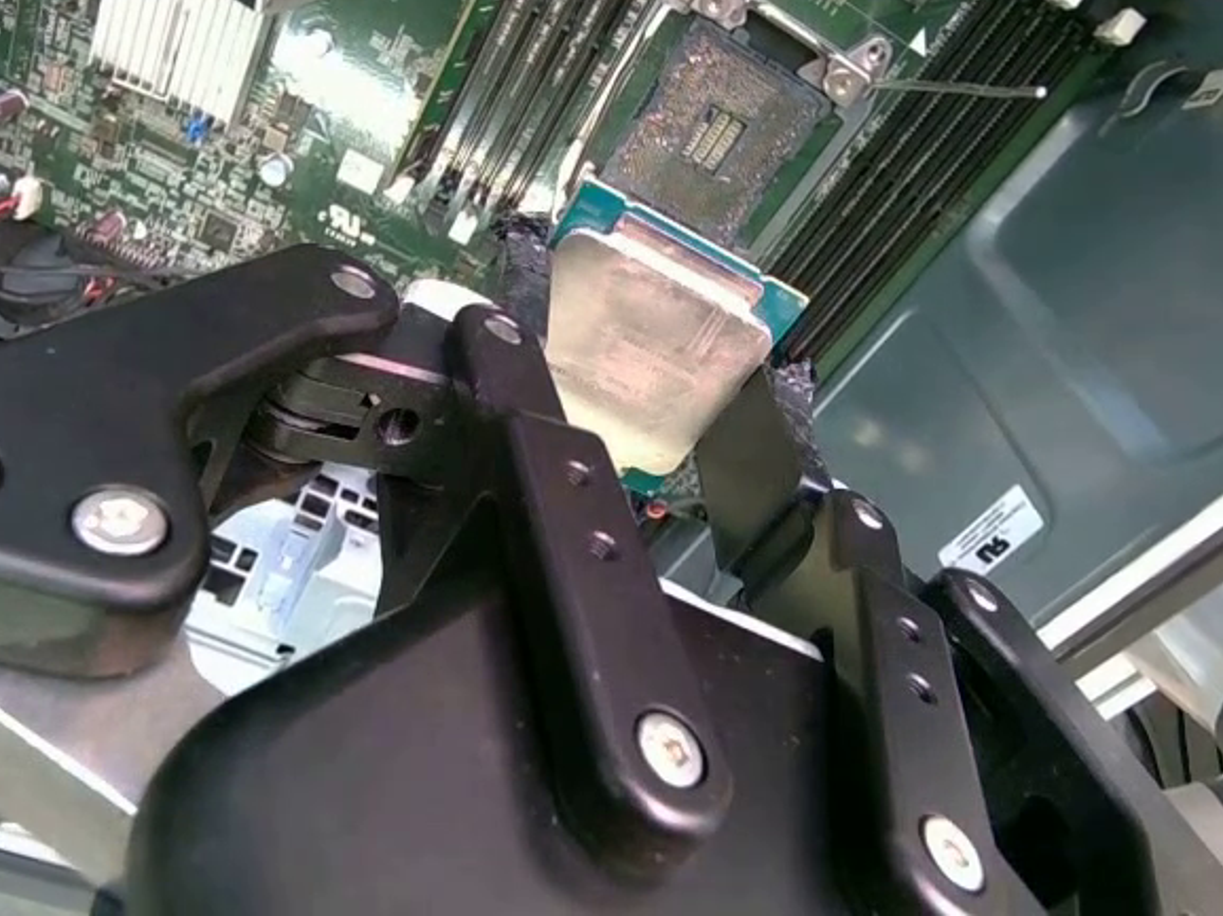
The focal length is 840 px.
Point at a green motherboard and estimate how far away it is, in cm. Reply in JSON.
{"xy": [487, 53], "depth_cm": 25.3}
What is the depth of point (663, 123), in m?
0.265
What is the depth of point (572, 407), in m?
0.155
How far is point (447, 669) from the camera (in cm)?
6.7
